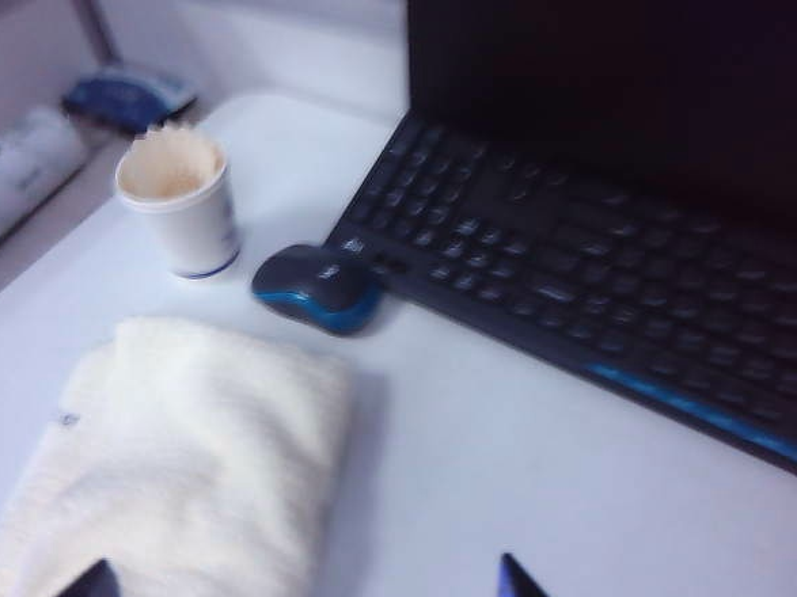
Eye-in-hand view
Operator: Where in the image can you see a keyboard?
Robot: <581, 292>
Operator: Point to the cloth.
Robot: <179, 476>
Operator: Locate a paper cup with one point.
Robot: <179, 204>
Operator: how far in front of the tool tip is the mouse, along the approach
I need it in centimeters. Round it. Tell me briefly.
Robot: Something like 30 cm.
